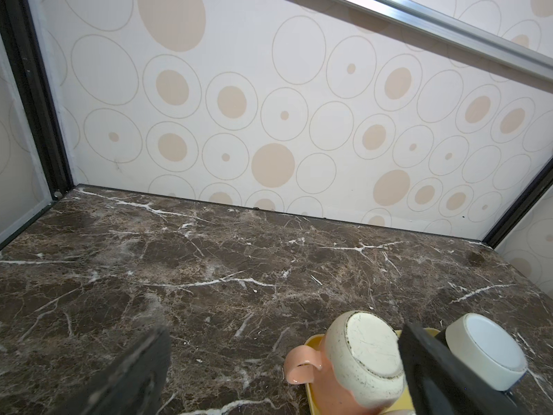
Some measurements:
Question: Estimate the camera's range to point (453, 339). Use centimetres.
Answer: 28.2 centimetres

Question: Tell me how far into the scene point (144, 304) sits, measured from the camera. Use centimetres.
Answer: 32.2 centimetres

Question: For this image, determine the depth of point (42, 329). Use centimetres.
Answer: 27.5 centimetres

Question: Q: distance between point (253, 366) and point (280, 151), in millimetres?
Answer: 400 millimetres

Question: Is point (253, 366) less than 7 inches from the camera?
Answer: no

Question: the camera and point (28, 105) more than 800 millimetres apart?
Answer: no

